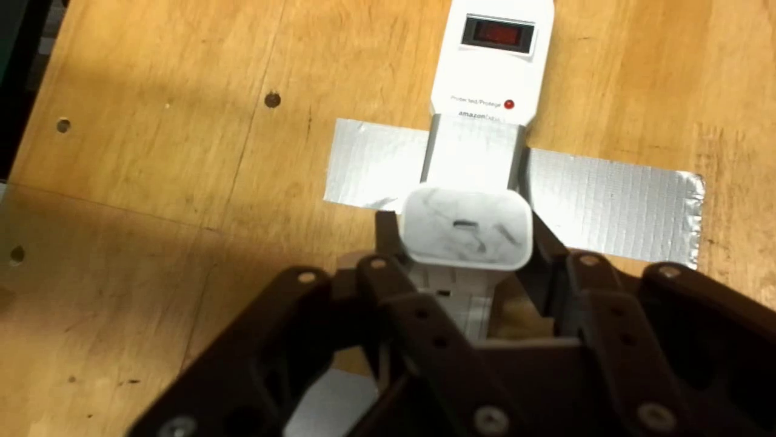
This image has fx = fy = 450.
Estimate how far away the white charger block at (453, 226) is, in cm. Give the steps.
True size ≈ 4.2 cm
Edge pixels: (400, 223), (532, 232)
Size in pixels = sqrt((532 - 400)^2 + (232 - 223)^2) = 132 px
Depth = focal length * true size / size in pixels = 450 * 4.2 / 132 = 14.3 cm
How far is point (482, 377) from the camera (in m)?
0.07
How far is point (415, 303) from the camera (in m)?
0.10
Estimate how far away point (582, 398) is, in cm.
8.0
